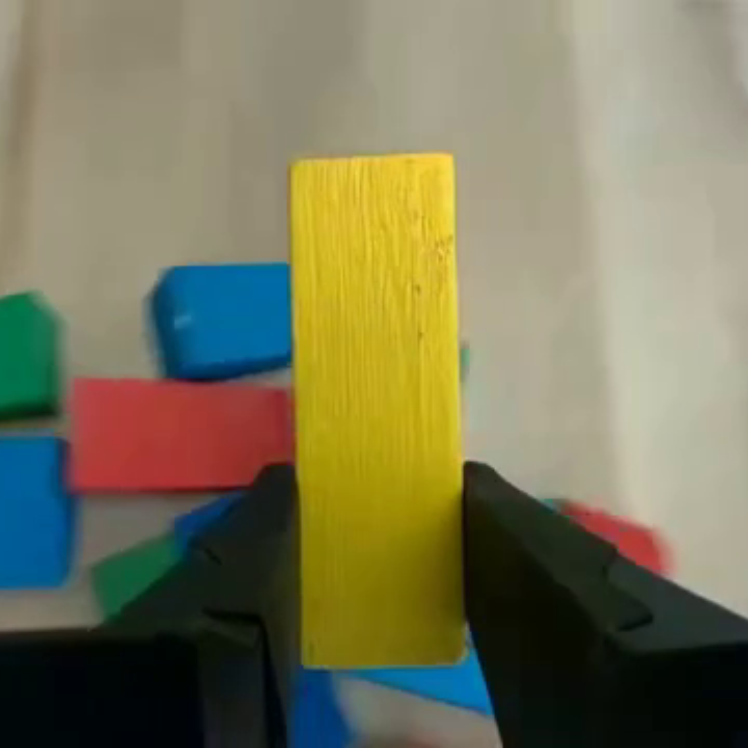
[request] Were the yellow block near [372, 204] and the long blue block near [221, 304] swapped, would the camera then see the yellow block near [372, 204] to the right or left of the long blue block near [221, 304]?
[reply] left
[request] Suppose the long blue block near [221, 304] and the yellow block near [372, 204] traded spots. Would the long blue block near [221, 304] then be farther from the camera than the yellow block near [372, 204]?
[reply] no
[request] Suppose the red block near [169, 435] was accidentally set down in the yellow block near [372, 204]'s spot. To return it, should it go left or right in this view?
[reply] left
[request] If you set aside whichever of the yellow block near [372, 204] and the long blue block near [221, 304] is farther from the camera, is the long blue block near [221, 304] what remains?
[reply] no
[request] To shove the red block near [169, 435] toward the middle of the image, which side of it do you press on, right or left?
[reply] left
